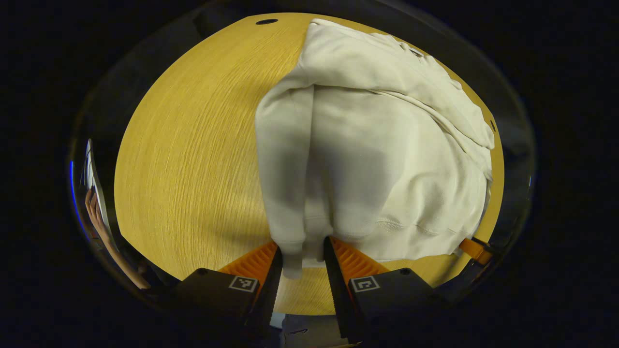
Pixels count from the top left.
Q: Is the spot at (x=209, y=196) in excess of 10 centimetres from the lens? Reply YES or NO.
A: YES.
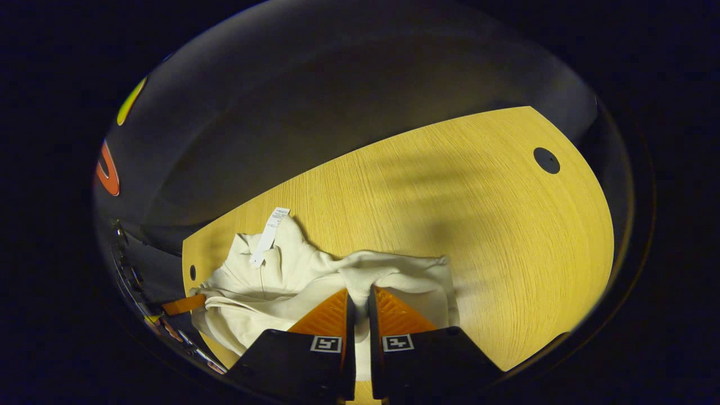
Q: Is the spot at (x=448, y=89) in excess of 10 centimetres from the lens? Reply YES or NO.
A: YES.
